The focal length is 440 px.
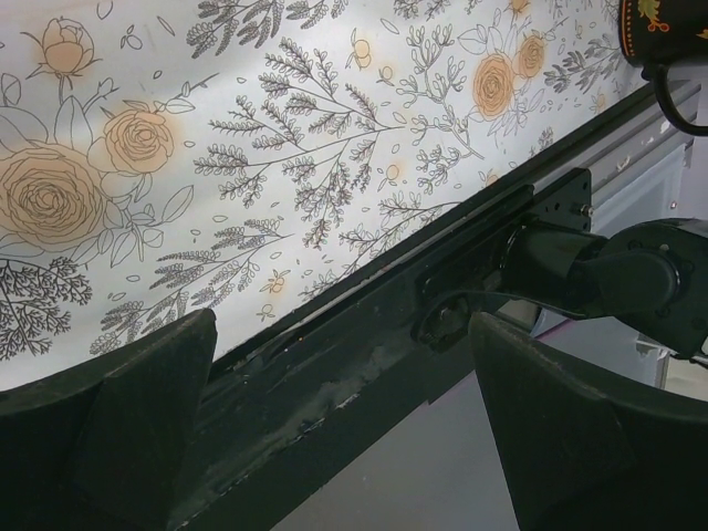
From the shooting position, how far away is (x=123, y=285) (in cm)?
19.4

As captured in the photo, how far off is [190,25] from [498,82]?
19.8 cm

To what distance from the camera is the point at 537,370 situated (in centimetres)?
9.8

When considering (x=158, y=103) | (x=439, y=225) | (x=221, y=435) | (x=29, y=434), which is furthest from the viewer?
(x=439, y=225)

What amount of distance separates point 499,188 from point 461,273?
0.226ft

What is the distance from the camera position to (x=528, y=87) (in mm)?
303

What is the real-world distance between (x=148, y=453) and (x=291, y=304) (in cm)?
14.9

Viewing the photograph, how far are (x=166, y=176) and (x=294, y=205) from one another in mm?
66

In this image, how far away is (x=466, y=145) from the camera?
0.940ft

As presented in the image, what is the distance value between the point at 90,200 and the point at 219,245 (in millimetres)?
59

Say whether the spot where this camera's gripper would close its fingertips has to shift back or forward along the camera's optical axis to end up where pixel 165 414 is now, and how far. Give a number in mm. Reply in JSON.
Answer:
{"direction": "back", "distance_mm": 39}

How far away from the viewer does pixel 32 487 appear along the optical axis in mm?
65

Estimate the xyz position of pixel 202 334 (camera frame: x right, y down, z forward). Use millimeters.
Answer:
(-46, 21, 140)

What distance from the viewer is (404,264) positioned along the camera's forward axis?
28.8 cm

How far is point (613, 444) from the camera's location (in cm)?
7.0

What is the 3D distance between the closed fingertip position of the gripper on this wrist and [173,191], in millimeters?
103

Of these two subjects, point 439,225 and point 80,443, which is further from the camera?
point 439,225

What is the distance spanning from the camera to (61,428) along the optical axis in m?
0.071

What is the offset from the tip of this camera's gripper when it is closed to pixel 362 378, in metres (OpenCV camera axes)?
(0.013, 0.057, 0.149)

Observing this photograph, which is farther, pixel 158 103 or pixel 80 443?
pixel 158 103

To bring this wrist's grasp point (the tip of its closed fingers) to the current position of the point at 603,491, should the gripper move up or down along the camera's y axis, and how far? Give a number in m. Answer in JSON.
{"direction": "down", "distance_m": 0.020}

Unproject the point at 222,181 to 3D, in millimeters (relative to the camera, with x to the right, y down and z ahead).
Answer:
(-58, -41, 205)

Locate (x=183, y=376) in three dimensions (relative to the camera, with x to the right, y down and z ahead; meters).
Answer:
(-0.046, 0.030, 0.122)

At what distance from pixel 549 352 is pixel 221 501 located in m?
0.233

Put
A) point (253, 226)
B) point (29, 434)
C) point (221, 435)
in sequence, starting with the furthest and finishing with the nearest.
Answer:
point (221, 435) > point (253, 226) > point (29, 434)

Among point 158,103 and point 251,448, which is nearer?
point 158,103

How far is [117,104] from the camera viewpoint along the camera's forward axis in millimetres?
172
